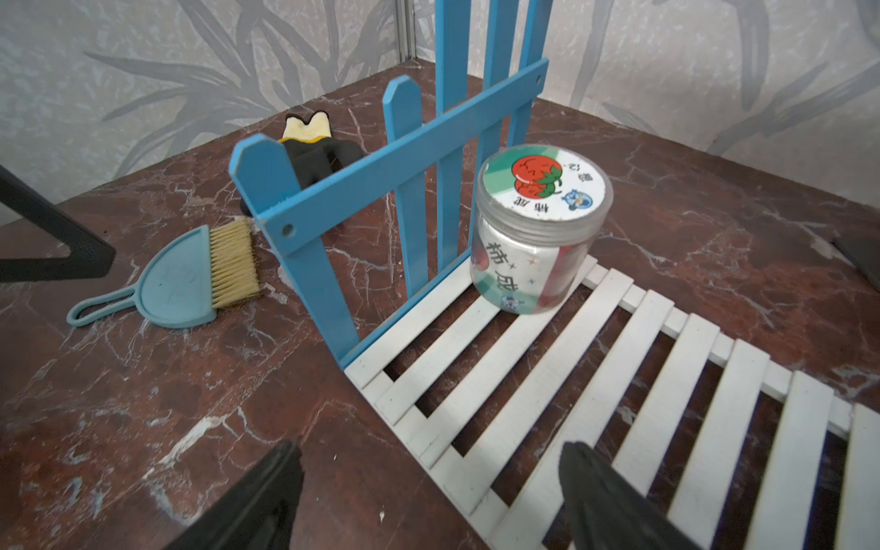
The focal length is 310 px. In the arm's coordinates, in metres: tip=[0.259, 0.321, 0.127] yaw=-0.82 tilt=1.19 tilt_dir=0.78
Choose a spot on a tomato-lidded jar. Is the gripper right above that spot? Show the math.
Tomato-lidded jar: pixel (545, 195)
Spot straight below the gripper: (443, 509)
Offset right in the picture ~ 0.067 m
Offset up in the picture ~ 0.135 m
Picture right, in the arm's axes = (cos(yaw), sin(yaw)) = (cos(-0.82), sin(-0.82)) = (0.682, -0.731)
Picture up, in the arm's axes = (-sin(yaw), cos(yaw)) = (0.731, 0.682)
Move = offset right * picture right + offset up * picture up = 0.067 * (0.682, -0.731) + 0.135 * (0.731, 0.682) = (0.144, 0.043) m
New position = tip + move = (0.259, 0.321) + (0.144, 0.043) = (0.403, 0.364) m
Length of the move = sqrt(0.144**2 + 0.043**2) = 0.150 m
Lined up (within 0.02 m)? 0.150 >= 0.02, so no
